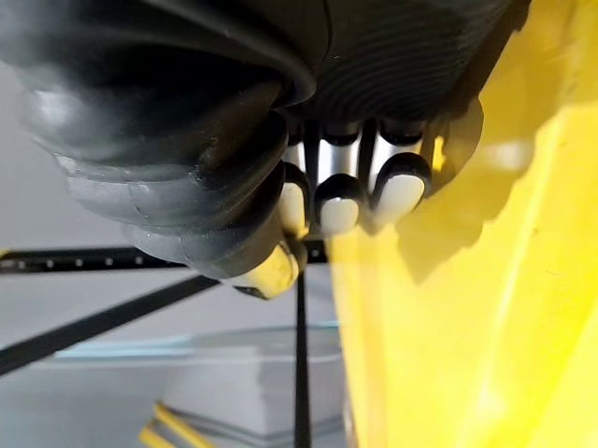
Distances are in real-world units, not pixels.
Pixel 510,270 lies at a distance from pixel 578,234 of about two centimetres.
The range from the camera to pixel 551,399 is nine centimetres.
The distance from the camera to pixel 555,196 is seven centimetres.
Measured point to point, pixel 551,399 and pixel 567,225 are six centimetres apart.
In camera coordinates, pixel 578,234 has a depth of seven centimetres.
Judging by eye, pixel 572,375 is eight centimetres from the camera.
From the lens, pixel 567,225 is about seven centimetres away.
